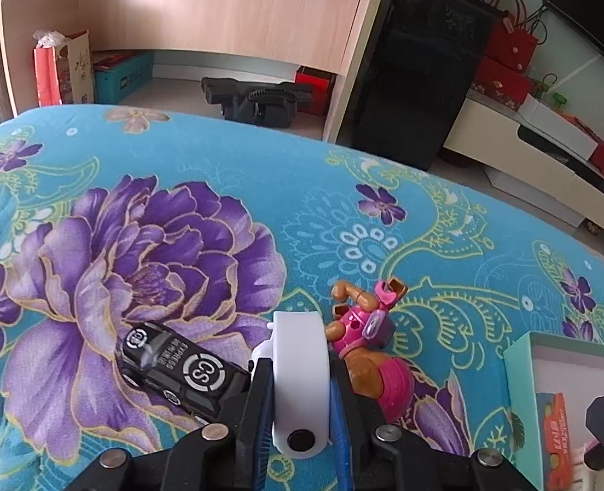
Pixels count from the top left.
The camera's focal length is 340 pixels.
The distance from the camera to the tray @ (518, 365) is 0.18 m.
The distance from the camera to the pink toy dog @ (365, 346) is 0.17 m.
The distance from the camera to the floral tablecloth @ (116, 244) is 0.20 m.
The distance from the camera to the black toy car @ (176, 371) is 0.14 m.
